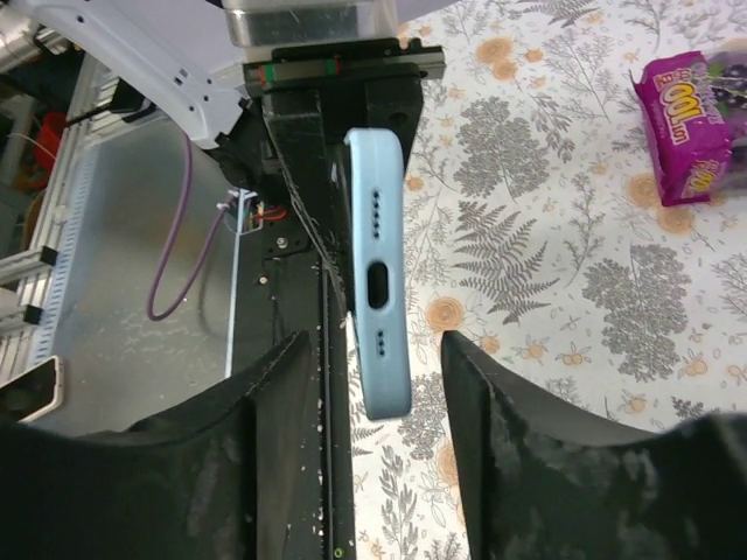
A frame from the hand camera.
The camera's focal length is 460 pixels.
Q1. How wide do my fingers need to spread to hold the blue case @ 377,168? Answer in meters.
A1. 0.012 m

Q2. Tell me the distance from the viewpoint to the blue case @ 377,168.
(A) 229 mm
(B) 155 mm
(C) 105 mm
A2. C

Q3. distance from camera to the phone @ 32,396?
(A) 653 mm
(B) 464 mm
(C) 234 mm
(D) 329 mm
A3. A

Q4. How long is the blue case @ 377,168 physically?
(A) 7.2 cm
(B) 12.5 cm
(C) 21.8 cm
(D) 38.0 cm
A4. A

